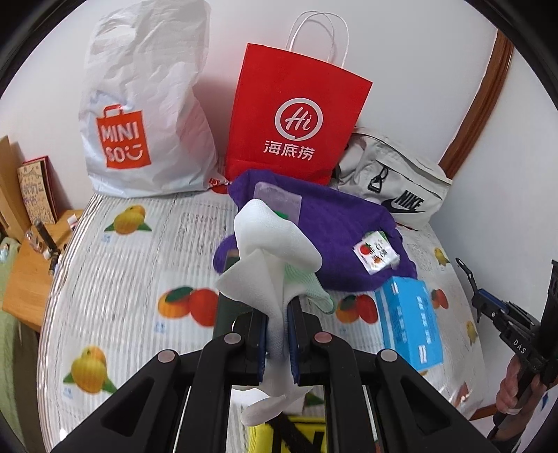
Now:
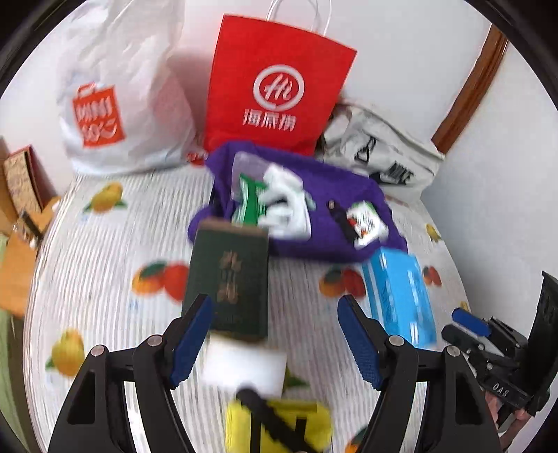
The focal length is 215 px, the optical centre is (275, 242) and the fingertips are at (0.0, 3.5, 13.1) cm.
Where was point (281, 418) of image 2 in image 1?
[301, 432]
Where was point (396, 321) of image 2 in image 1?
[405, 342]
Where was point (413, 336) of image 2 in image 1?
[421, 355]
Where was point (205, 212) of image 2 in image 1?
[231, 240]
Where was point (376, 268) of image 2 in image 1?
[387, 294]
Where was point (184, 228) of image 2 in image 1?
[209, 253]
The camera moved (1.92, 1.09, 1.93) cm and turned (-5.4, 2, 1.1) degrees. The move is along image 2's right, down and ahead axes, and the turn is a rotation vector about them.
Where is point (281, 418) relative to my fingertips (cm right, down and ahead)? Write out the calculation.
In image 1: (301, 432)
Lens distortion: too large to triangulate
Estimated depth ≈ 16.2 cm
Right of the camera ≈ 0.6 cm
Down from the camera ≈ 17.7 cm
From the fingertips = (right, down, depth) − fingertips = (0.6, 17.7, 16.2) − (0.0, 3.5, 13.1) = (0.6, 14.2, 3.1) cm
Between the fingers? no
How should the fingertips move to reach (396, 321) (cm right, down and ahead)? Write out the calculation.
In image 1: (405, 342)
Lens distortion: too large to triangulate
Estimated depth ≈ 23.4 cm
Right of the camera ≈ 15.7 cm
Down from the camera ≈ 10.3 cm
From the fingertips = (right, down, depth) − fingertips = (15.7, 10.3, 23.4) − (0.0, 3.5, 13.1) = (15.7, 6.8, 10.3) cm
Between the fingers? no
